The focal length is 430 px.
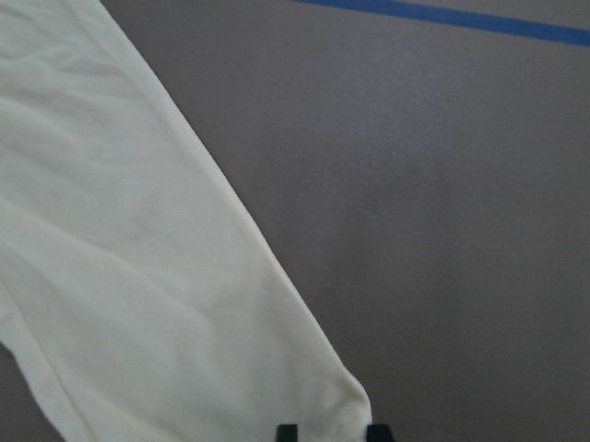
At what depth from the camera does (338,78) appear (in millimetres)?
205

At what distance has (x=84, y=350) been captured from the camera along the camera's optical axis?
6.60 inches

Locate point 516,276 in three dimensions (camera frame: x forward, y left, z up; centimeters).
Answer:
(17.1, -8.8, -2.3)

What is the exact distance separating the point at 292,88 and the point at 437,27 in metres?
0.080

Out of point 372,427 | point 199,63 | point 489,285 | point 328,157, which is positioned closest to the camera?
point 372,427

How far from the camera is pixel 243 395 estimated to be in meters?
0.160

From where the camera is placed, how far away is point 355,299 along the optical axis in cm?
17.1

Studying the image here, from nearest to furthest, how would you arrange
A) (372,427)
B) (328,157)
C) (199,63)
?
(372,427) < (328,157) < (199,63)

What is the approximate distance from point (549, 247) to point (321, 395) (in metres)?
0.110

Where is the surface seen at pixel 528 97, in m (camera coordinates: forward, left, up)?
(0.197, -0.108, 0.057)

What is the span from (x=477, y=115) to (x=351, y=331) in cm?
11.4

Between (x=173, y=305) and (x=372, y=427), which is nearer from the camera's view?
(x=372, y=427)

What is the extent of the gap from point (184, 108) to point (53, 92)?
0.067m

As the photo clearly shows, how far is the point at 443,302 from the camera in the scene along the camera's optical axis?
0.169m

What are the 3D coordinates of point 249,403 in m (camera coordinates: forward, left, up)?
(0.159, 0.017, -0.069)

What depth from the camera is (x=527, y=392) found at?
0.156 meters

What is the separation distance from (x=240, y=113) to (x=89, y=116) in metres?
0.072

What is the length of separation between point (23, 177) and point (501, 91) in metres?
0.225

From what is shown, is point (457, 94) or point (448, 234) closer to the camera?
point (448, 234)

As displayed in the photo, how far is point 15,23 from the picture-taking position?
22.6 centimetres

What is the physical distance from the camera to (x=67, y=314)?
173 millimetres

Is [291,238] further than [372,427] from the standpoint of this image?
Yes

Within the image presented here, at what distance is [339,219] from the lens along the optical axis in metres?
0.182
